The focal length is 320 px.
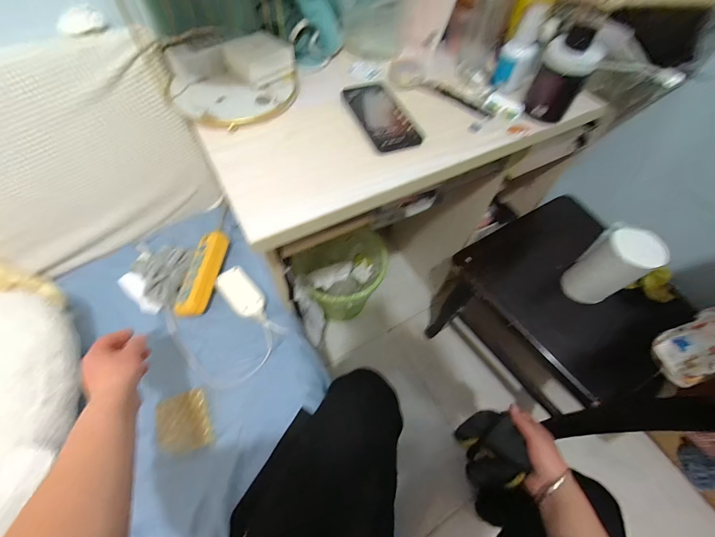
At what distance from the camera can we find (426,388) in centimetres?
97.3

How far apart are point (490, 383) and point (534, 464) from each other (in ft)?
2.023

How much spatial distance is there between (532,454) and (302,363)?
1.244 feet

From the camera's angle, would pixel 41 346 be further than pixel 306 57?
No

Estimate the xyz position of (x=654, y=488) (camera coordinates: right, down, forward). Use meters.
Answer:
(0.971, 0.719, 1.040)

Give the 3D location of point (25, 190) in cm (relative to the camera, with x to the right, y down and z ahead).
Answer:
(-54.9, -12.9, 52.7)

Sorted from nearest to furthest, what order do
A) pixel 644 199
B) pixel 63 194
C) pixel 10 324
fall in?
pixel 10 324 → pixel 63 194 → pixel 644 199

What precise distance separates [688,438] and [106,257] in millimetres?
1141

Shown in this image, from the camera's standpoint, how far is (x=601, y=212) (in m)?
1.146

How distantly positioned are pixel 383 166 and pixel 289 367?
36.7 centimetres

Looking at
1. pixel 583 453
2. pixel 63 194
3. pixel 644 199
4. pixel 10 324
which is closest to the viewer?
pixel 10 324

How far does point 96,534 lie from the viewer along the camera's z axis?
0.836 ft

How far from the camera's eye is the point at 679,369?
0.457 meters

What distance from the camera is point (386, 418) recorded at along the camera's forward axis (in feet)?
1.751

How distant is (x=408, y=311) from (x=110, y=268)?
92.9 cm

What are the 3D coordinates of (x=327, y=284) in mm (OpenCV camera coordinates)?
(-92, 51, 987)

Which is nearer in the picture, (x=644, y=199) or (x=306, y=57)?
(x=306, y=57)

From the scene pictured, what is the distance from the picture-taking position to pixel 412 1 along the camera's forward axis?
58.0 centimetres

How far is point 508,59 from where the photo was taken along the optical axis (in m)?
0.521

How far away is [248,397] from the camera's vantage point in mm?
531

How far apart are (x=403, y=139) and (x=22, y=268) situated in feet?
2.253

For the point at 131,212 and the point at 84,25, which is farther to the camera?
the point at 131,212

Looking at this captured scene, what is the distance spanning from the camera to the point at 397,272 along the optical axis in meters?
1.219
